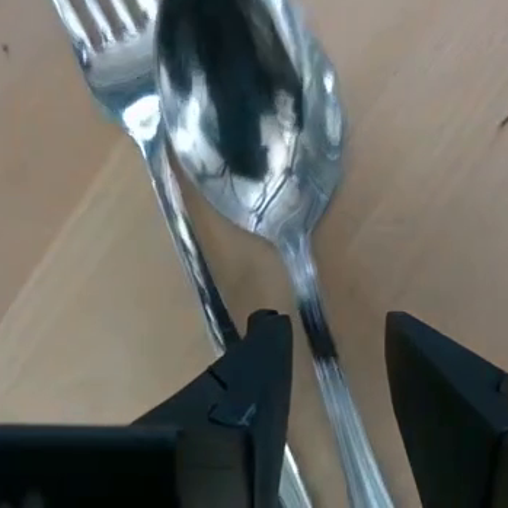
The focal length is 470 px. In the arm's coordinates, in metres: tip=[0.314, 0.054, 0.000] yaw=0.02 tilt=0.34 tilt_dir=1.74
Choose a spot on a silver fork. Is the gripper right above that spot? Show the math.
Silver fork: at (117, 57)
Spot straight below the gripper: (323, 323)
Gap right in the image ≈ -0.053 m
Gap up in the image ≈ 0.068 m
Image right, in the arm's axes = (cos(yaw), sin(yaw)) = (cos(0.02), sin(0.02)) = (1.000, 0.020)
Image up, in the arm's axes = (-sin(yaw), cos(yaw)) = (-0.020, 1.000)
Move = gap right * image right + gap up * image up = -0.053 * (1.000, 0.020) + 0.068 * (-0.020, 1.000) = (-0.054, 0.067) m
New position = tip + move = (0.314, 0.054) + (-0.054, 0.067) = (0.260, 0.121) m
Distance to move = sqrt((-0.054)^2 + 0.067^2) = 0.086 m
Lined up (within 0.02 m)? 0.086 >= 0.02, so no
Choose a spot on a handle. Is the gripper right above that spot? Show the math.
Handle: at (339, 403)
Spot straight below the gripper: (323, 323)
Gap right in the image ≈ 0.005 m
Gap up in the image ≈ -0.022 m
Image right, in the arm's axes = (cos(yaw), sin(yaw)) = (cos(0.02), sin(0.02)) = (1.000, 0.020)
Image up, in the arm's axes = (-sin(yaw), cos(yaw)) = (-0.020, 1.000)
Move = gap right * image right + gap up * image up = 0.005 * (1.000, 0.020) + (-0.022) * (-0.020, 1.000) = (0.005, -0.022) m
New position = tip + move = (0.314, 0.054) + (0.005, -0.022) = (0.319, 0.032) m
Distance to move = sqrt(0.005^2 + (-0.022)^2) = 0.023 m
Lined up (within 0.02 m)? 0.023 >= 0.02, so no
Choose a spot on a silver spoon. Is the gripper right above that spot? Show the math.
Silver spoon: at (245, 72)
Spot straight below the gripper: (323, 323)
Gap right in the image ≈ -0.018 m
Gap up in the image ≈ 0.060 m
Image right, in the arm's axes = (cos(yaw), sin(yaw)) = (cos(0.02), sin(0.02)) = (1.000, 0.020)
Image up, in the arm's axes = (-sin(yaw), cos(yaw)) = (-0.020, 1.000)
Move = gap right * image right + gap up * image up = -0.018 * (1.000, 0.020) + 0.060 * (-0.020, 1.000) = (-0.019, 0.060) m
New position = tip + move = (0.314, 0.054) + (-0.019, 0.060) = (0.295, 0.114) m
Distance to move = sqrt((-0.019)^2 + 0.060^2) = 0.063 m
Lined up (within 0.02 m)? 0.063 >= 0.02, so no
